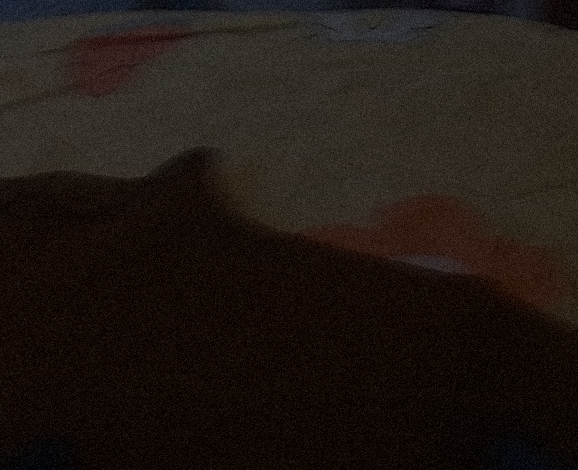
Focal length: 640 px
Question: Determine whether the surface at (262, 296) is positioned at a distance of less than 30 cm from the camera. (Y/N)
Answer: Y.

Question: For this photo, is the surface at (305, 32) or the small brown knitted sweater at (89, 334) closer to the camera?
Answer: The small brown knitted sweater at (89, 334).

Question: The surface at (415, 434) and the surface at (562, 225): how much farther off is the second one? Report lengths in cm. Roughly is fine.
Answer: Approx. 9 cm.

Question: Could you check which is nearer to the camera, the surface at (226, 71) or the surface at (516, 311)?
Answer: The surface at (516, 311).

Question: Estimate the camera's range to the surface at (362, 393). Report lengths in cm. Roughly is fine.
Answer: Approx. 15 cm.

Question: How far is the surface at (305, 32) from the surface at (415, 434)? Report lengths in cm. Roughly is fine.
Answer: Approx. 37 cm.

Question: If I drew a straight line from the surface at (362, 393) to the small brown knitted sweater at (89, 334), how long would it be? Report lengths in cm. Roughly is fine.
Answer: Approx. 8 cm.

